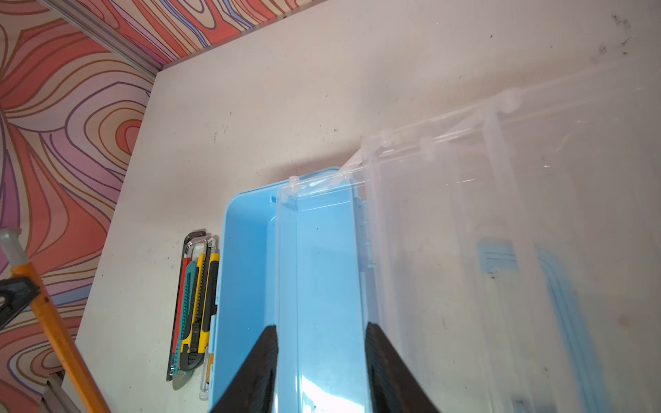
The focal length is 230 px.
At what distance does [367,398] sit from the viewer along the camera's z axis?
212 mm

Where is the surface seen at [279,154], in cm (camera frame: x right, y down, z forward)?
(-5.8, -7.1, 34.1)

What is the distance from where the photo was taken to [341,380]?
0.742 feet

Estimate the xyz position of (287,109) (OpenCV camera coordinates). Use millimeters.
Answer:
(-47, -138, 356)

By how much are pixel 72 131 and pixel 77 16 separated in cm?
24.0

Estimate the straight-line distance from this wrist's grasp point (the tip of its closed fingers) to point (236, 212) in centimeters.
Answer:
18.4

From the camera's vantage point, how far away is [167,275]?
39.9cm

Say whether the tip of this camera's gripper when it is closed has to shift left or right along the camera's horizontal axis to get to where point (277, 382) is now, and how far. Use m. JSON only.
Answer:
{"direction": "left", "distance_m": 0.040}

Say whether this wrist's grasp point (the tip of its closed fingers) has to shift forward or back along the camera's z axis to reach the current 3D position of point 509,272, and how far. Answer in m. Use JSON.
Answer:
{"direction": "forward", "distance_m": 0.095}

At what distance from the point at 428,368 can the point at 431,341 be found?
20 mm

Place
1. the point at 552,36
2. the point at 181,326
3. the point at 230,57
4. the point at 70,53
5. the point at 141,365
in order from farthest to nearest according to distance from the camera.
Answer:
1. the point at 70,53
2. the point at 230,57
3. the point at 141,365
4. the point at 181,326
5. the point at 552,36

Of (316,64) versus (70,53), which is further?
(70,53)

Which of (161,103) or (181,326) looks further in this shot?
(161,103)

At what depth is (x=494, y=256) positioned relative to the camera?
0.643 ft

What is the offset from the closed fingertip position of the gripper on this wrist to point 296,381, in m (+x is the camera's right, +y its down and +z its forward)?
(-0.022, 0.124, 0.150)

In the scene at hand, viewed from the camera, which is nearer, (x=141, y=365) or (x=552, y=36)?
(x=552, y=36)

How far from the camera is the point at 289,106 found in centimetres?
35.5

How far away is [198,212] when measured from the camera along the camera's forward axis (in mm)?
398

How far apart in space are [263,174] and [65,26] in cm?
60.0

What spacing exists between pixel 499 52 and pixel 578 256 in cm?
19.0

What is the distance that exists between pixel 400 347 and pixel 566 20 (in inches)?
12.55

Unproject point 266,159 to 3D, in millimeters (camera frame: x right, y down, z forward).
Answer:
(-79, -66, 352)

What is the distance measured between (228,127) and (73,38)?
0.462m

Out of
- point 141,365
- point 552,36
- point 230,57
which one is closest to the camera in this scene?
point 552,36

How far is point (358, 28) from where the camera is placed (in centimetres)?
32.7

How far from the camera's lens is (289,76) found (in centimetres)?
37.1

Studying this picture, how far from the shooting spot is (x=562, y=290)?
173mm
